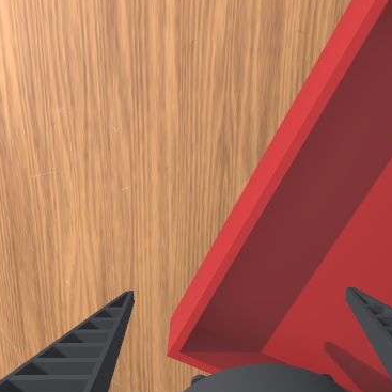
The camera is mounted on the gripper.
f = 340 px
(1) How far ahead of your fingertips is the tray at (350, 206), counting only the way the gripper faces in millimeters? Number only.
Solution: 93
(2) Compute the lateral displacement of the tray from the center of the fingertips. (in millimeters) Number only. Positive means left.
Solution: -90
